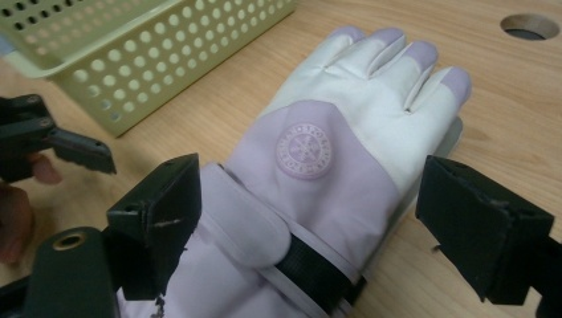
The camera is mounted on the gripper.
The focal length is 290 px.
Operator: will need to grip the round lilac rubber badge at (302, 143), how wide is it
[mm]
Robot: 26mm
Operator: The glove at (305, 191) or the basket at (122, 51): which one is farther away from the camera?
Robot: The basket
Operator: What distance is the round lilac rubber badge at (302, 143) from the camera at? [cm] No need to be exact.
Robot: 14cm
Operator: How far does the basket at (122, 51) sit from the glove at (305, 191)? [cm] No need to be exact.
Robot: 20cm
